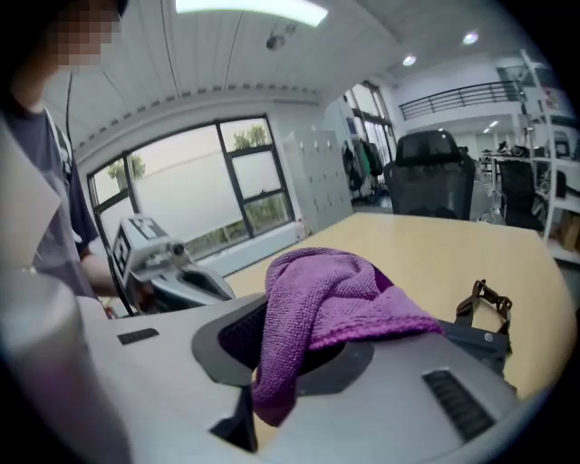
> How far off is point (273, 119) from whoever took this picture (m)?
It's 2.125 metres away.
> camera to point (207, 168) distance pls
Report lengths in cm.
Roughly 199.9 centimetres from the viewpoint.
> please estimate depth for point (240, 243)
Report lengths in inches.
Estimated at 95.0 inches.
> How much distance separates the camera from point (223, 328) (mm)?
It's about 54 millimetres away.
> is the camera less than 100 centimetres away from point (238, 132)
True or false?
false
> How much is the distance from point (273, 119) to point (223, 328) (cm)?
About 293.6 centimetres.
